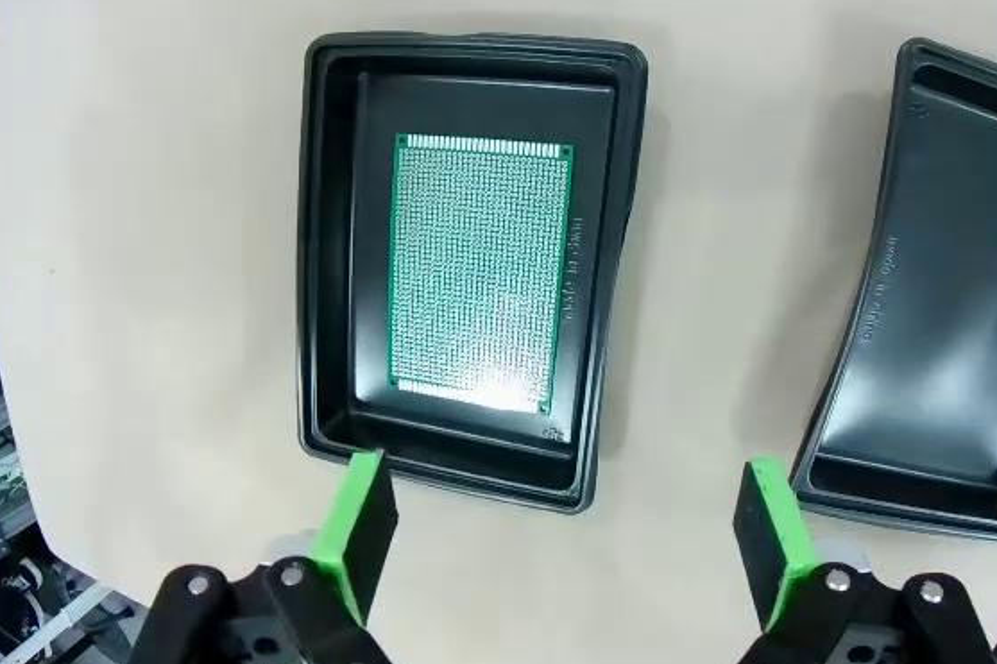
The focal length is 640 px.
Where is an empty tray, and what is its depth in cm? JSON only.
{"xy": [967, 310], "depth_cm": 23.9}
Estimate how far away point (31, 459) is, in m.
0.392
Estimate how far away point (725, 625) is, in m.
0.295
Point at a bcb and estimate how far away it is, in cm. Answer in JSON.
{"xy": [478, 278], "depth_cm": 27.9}
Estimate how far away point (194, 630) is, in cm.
8.4
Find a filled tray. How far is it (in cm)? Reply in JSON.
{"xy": [326, 258], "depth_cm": 27.1}
